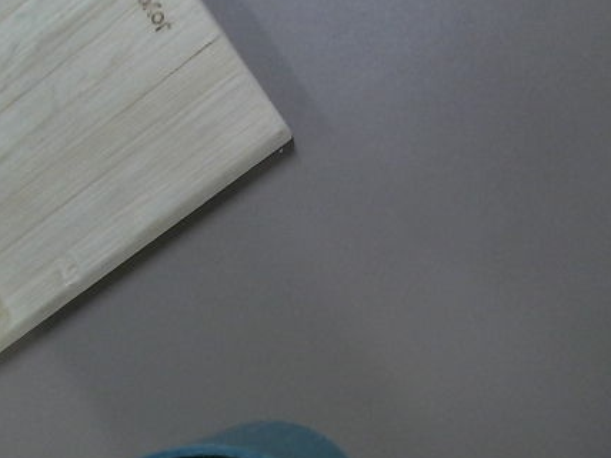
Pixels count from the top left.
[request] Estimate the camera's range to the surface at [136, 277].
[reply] Roughly 37.3 centimetres
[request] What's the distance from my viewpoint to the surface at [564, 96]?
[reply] Roughly 32.8 centimetres
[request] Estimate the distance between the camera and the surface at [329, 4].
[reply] Roughly 35.9 centimetres
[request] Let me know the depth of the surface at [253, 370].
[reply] Roughly 35.3 centimetres
